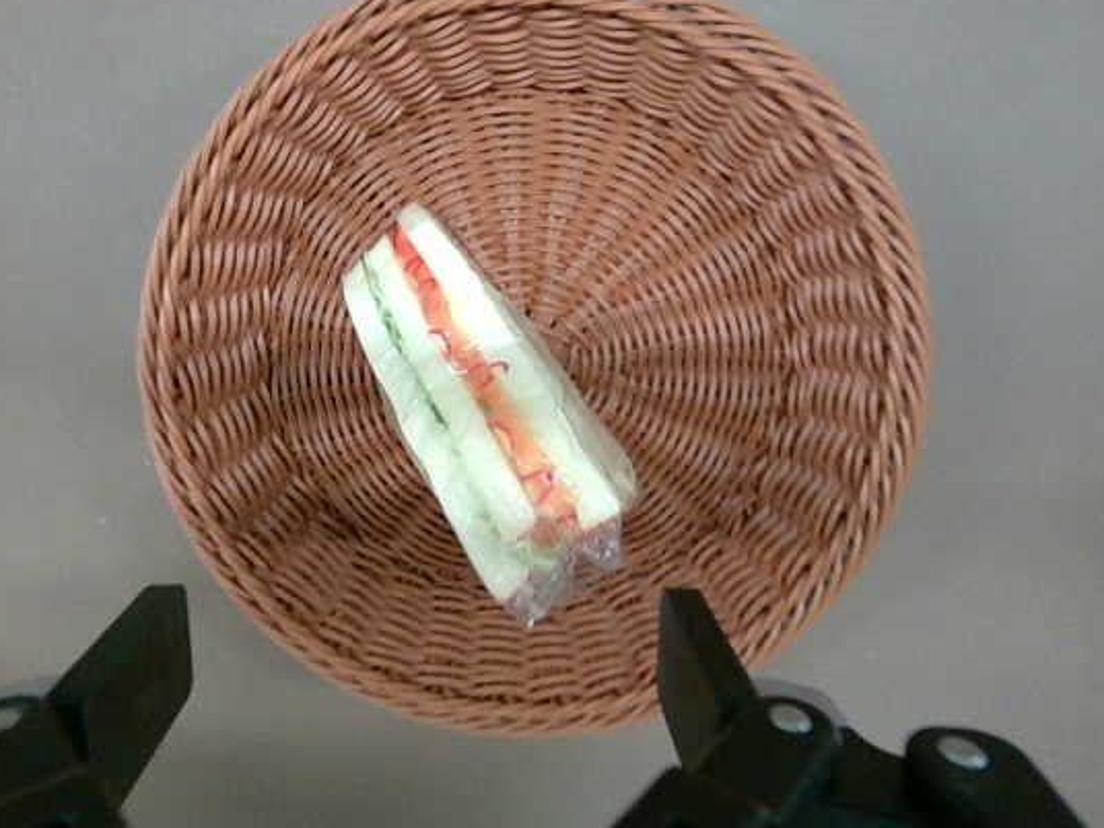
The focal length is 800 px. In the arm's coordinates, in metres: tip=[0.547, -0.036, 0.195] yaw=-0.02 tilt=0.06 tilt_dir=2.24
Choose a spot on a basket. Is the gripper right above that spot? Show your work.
Basket: at (651, 174)
Where the gripper would land: (457, 483)
Gap right in the image ~ 0.074 m
Gap up in the image ~ 0.101 m
Image right, in the arm's axes = (cos(yaw), sin(yaw)) = (cos(-0.02), sin(-0.02)) = (1.000, -0.020)
Image up, in the arm's axes = (-sin(yaw), cos(yaw)) = (0.020, 1.000)
Move = gap right * image right + gap up * image up = 0.074 * (1.000, -0.020) + 0.101 * (0.020, 1.000) = (0.076, 0.100) m
Target = tip + move = (0.547, -0.036) + (0.076, 0.100) = (0.623, 0.064) m
Distance to move = sqrt(0.076**2 + 0.100**2) = 0.126 m
Lined up (within 0.02 m)? 0.126 >= 0.02, so no
